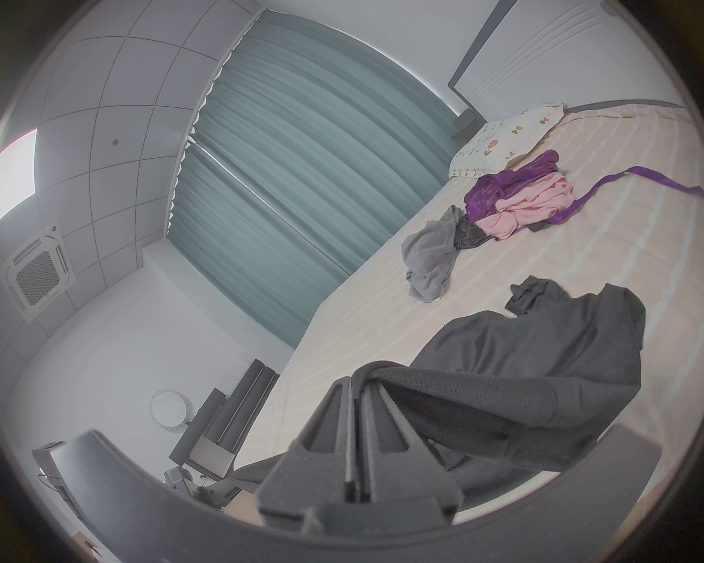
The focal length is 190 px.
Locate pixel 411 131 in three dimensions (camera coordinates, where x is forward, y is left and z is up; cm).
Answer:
(121.0, -47.1, 118.5)

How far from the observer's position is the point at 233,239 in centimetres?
200.0

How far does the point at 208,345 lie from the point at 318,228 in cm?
221.8

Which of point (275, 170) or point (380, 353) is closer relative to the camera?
point (380, 353)

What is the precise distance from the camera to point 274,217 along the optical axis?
177.6cm

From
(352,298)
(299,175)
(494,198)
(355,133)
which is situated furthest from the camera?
(299,175)

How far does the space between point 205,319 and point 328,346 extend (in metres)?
2.298

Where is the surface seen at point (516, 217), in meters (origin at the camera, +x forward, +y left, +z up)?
(0.324, -0.363, 0.142)

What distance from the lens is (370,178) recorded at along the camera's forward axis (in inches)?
57.25

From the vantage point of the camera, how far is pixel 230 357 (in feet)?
7.510

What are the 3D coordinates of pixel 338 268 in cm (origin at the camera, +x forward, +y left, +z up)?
(192.6, 13.2, 13.3)

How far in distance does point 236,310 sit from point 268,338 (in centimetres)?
61.9

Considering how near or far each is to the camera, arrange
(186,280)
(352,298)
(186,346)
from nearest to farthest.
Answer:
(352,298), (186,346), (186,280)

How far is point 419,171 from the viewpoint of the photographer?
1354mm

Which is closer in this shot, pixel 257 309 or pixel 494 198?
pixel 494 198

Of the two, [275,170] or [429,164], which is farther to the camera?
[275,170]

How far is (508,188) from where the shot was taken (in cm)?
31.5

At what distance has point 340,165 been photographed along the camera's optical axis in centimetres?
144.2

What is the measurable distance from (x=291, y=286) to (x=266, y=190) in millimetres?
1090

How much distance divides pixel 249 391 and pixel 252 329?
33.80 inches

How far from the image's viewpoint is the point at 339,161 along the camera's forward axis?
1.425 metres

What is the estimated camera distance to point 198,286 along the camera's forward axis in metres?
2.263

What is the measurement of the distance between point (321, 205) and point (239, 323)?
1.999 m
